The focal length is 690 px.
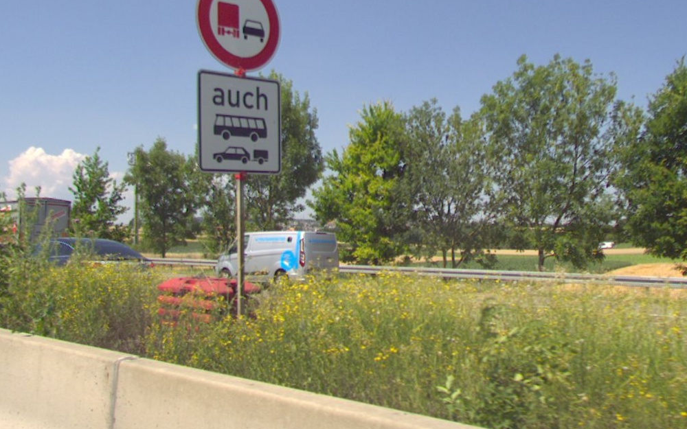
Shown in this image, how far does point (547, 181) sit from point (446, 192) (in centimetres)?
486

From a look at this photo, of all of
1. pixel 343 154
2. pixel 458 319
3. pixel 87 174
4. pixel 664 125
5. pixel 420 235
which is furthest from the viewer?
pixel 87 174

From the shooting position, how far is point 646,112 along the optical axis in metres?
23.1

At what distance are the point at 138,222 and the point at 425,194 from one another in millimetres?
24186

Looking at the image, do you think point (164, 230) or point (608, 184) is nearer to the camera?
point (608, 184)

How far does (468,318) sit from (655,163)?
526 inches

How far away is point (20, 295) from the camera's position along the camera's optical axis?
22.1ft

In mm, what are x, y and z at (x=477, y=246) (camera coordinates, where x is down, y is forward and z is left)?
(1334, 29254, -5763)

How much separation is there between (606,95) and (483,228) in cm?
808

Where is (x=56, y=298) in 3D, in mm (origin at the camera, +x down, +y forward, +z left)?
(763, 6470, 2674)

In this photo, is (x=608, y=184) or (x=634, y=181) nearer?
(x=634, y=181)

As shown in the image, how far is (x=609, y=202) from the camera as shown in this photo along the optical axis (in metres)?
23.7

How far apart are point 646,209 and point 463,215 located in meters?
7.15

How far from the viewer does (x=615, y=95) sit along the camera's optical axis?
24.4 metres

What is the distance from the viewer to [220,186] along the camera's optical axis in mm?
40893

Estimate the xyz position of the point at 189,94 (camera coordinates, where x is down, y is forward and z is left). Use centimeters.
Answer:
(-84, 496, 110)

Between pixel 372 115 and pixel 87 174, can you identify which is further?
pixel 87 174

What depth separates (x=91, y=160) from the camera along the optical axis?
5095 cm

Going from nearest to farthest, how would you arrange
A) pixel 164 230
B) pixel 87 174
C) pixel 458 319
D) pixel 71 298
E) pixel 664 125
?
pixel 71 298
pixel 458 319
pixel 664 125
pixel 164 230
pixel 87 174

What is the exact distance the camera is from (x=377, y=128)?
31710 millimetres

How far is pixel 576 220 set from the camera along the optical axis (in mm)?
25883

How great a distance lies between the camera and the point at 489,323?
13.4 m

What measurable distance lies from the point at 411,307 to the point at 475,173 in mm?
13656
